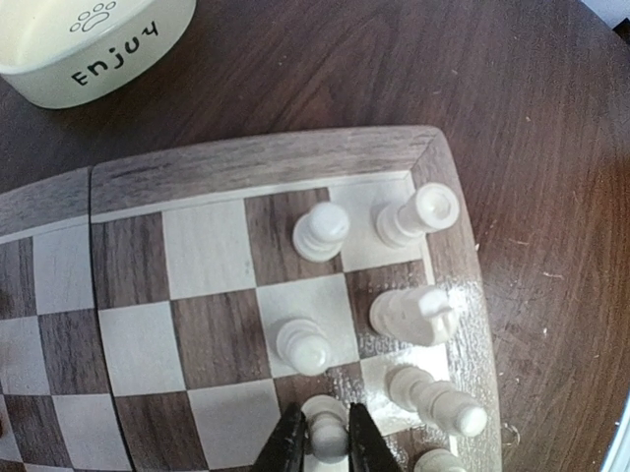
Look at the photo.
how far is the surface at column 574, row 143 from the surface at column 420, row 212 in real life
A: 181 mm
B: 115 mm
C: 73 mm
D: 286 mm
A: 181 mm
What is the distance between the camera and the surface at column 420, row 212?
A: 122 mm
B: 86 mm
B: 86 mm
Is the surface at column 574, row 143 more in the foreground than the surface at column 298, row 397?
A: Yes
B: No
B: No
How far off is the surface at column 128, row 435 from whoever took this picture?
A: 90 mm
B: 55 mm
A: 90 mm
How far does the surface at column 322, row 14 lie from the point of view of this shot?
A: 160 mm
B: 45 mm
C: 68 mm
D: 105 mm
A: 160 mm
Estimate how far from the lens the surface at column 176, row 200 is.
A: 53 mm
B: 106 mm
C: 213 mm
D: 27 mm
B: 106 mm
